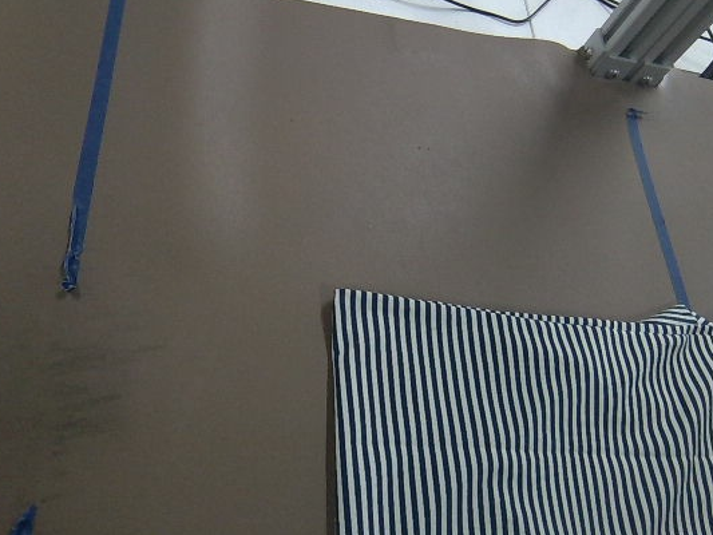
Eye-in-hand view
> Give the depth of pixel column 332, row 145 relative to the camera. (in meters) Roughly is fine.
0.42
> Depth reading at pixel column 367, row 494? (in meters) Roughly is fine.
0.32
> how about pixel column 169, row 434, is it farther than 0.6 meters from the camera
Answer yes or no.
no
